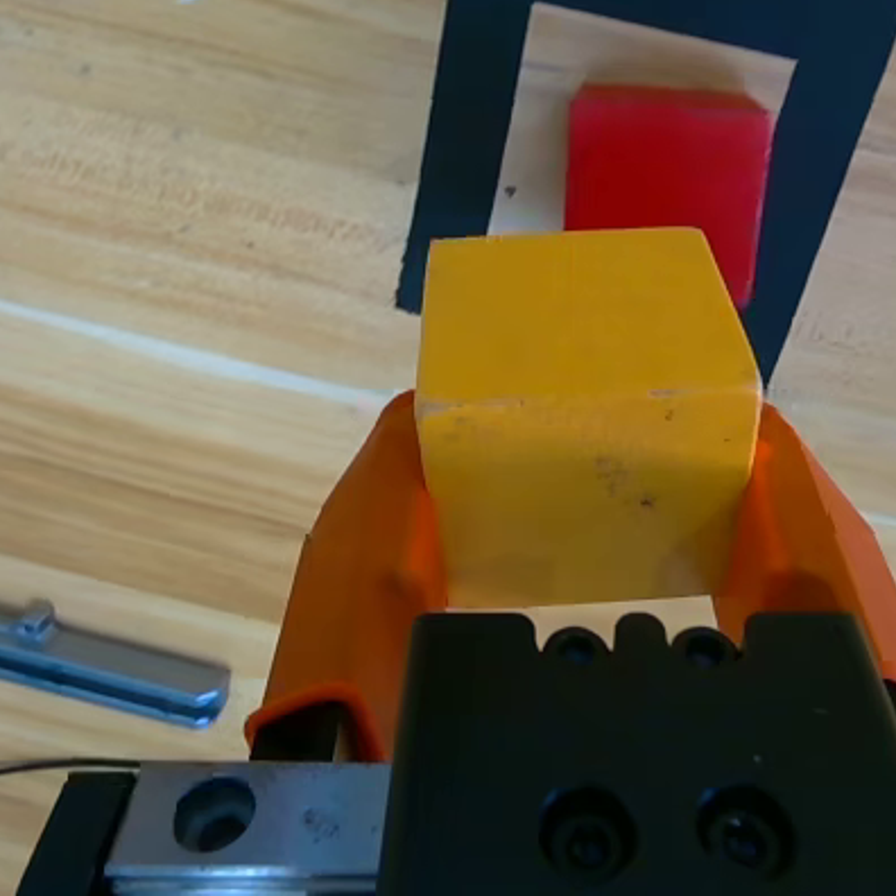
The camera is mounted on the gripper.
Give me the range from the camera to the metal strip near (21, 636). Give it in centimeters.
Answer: Depth: 28.9 cm.
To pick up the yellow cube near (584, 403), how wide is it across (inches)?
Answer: Around 1.7 in across.
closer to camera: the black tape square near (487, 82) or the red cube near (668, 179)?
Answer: the red cube
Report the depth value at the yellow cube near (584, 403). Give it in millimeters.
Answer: It's 112 mm away.
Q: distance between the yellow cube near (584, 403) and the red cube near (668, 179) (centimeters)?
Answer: Looks like 7.9 cm.
